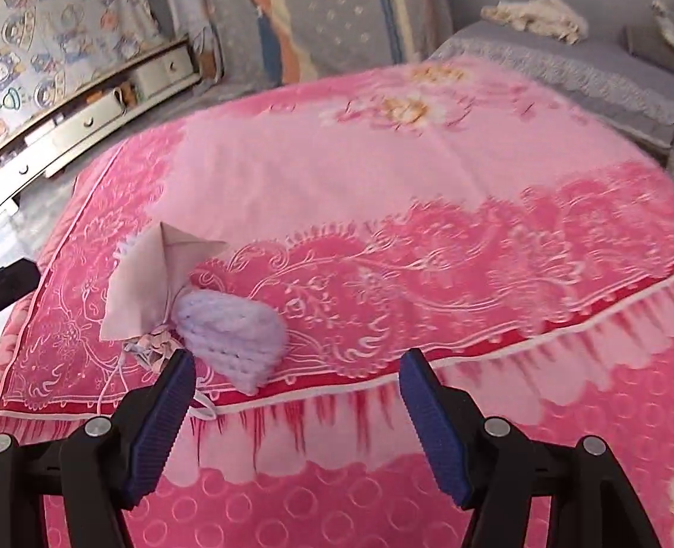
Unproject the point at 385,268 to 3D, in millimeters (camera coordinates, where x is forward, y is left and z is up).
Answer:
(238, -32, 4)

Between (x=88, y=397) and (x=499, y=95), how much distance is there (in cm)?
52.4

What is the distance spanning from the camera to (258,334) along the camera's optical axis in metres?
0.177

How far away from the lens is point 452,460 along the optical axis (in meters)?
0.073

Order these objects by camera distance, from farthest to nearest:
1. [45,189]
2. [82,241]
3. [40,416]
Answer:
[45,189]
[82,241]
[40,416]

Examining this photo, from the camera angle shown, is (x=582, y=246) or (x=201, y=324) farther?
(x=582, y=246)

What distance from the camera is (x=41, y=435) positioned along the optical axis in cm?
16.6

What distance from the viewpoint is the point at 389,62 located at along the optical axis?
1.702 metres

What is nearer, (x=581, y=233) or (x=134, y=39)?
(x=581, y=233)

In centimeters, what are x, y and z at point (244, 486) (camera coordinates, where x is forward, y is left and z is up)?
(14.9, 4.2, -10.2)

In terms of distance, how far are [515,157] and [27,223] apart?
94.79 inches

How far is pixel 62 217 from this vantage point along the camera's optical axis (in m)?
0.363

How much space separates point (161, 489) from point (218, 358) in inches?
3.18

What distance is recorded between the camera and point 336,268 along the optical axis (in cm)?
24.4

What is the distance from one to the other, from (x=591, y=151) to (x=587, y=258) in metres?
0.159

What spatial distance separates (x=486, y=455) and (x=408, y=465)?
9.2 centimetres

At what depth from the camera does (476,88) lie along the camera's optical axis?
0.416m

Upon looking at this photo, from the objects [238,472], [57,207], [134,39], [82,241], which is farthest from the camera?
[134,39]

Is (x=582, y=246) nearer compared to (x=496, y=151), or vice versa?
(x=582, y=246)

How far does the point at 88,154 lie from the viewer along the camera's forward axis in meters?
1.981

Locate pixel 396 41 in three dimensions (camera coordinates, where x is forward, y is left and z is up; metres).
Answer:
(1.590, -0.338, 1.186)

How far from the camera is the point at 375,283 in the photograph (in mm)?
231

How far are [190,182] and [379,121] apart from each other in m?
0.216
